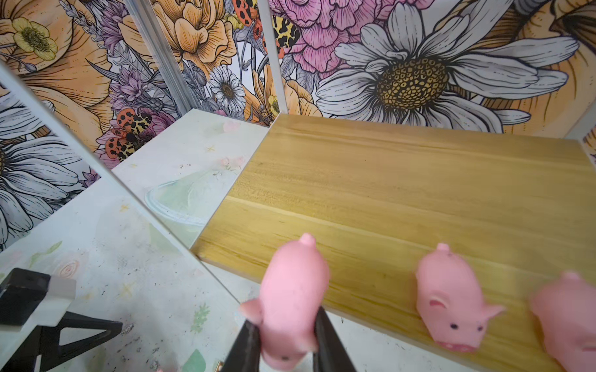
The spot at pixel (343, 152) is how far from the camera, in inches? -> 9.1 in
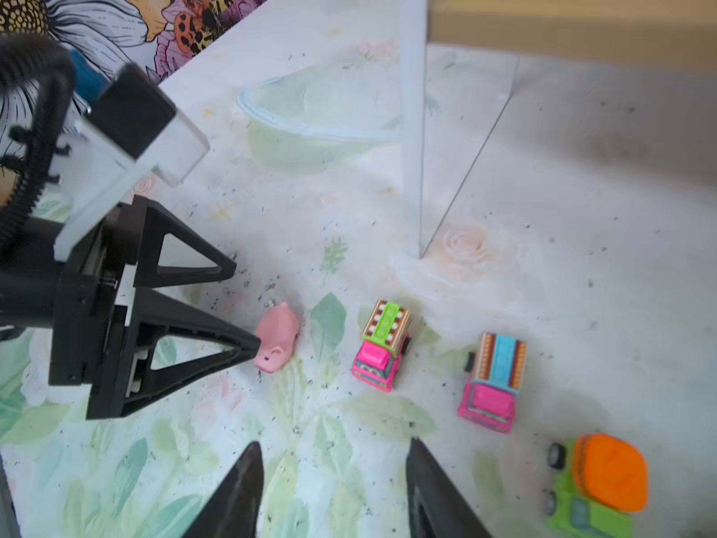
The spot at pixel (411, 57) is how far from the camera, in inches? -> 5.3 in
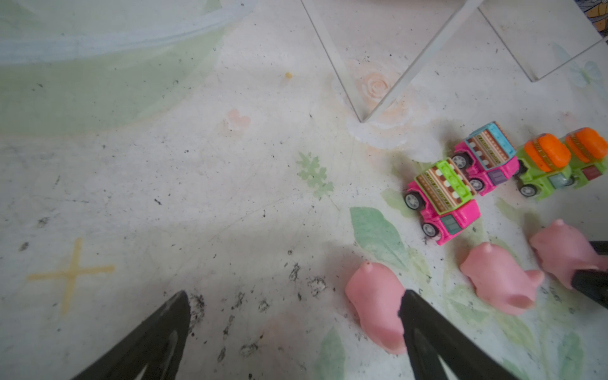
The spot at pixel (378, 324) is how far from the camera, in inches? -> 4.4 in
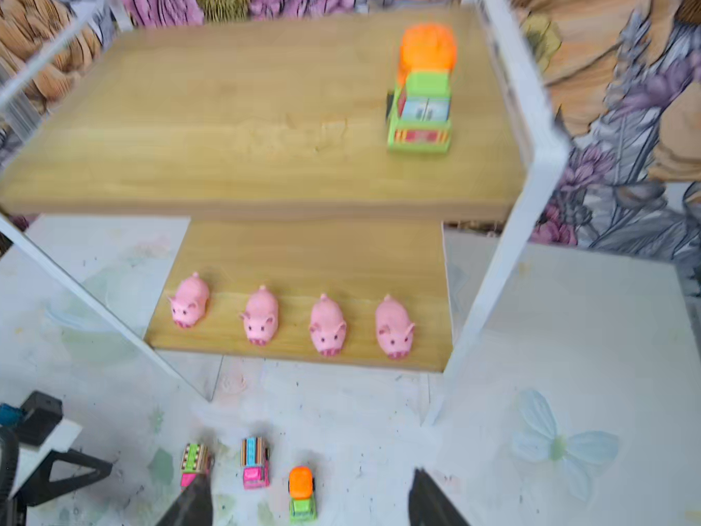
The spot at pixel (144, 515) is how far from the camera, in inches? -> 14.2 in
